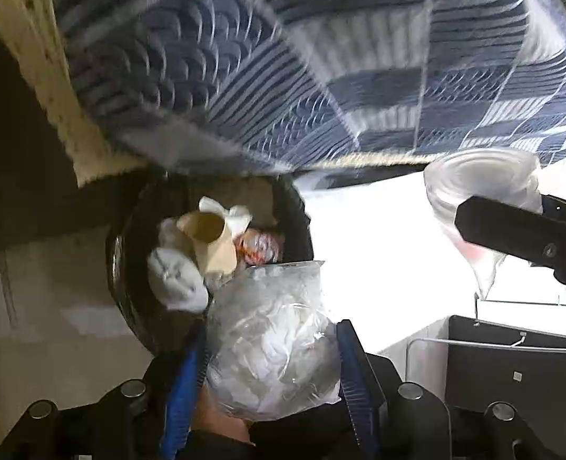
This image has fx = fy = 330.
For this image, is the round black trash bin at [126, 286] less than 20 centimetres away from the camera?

no

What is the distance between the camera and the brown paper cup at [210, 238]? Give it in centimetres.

40.0 centimetres

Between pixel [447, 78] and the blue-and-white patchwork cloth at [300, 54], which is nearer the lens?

the blue-and-white patchwork cloth at [300, 54]

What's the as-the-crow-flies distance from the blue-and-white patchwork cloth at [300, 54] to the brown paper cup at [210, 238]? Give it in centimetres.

27.8 centimetres

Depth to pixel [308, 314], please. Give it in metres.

0.101 metres

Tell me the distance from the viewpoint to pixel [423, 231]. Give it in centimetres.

122.9 centimetres

